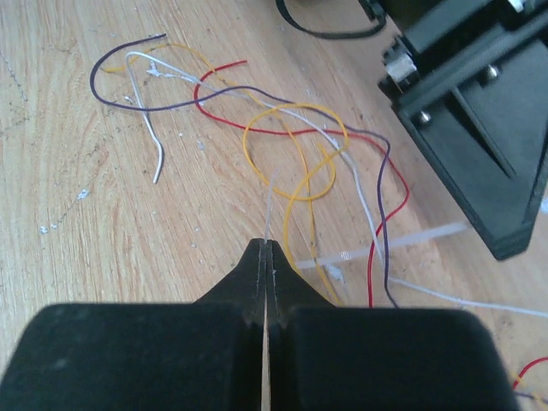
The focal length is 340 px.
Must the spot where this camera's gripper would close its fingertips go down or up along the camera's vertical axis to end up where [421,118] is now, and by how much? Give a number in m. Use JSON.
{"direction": "up", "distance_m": 0.057}

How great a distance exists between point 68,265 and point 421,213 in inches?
9.63

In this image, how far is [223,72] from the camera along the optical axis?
0.907 ft

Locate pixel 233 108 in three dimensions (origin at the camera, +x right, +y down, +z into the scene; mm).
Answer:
(-34, -78, 263)

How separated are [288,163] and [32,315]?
22.7 cm

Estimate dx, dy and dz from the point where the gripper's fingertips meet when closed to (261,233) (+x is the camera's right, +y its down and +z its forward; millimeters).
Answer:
(-4, -1, 75)

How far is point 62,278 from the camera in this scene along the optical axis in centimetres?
18.5

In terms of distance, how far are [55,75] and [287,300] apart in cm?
25.4

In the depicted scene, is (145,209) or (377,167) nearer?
(145,209)

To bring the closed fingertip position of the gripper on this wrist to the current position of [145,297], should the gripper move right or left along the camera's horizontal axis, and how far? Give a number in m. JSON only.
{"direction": "left", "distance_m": 0.069}

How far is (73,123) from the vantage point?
0.743 ft

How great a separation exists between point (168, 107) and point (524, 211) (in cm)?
22.8

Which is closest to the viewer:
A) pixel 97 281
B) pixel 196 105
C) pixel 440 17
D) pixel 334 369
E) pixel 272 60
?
pixel 334 369

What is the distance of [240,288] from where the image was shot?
8.9 centimetres

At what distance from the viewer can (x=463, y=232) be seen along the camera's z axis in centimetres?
26.3

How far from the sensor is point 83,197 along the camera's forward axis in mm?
207

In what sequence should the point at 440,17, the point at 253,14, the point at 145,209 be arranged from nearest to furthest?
the point at 440,17 < the point at 145,209 < the point at 253,14

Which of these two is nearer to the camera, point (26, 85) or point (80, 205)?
point (80, 205)

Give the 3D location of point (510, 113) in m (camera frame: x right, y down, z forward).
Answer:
(0.097, -0.039, 0.137)

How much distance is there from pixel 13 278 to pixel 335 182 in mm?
210

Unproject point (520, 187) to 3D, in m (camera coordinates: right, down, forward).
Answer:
(0.104, -0.009, 0.142)

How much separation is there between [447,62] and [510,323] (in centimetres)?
20.2

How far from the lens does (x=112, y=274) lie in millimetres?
192

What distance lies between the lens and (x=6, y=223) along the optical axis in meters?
0.19

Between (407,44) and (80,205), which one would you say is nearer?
(407,44)

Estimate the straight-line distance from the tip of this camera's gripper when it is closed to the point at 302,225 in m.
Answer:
0.09

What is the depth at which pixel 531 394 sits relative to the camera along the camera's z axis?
0.22m
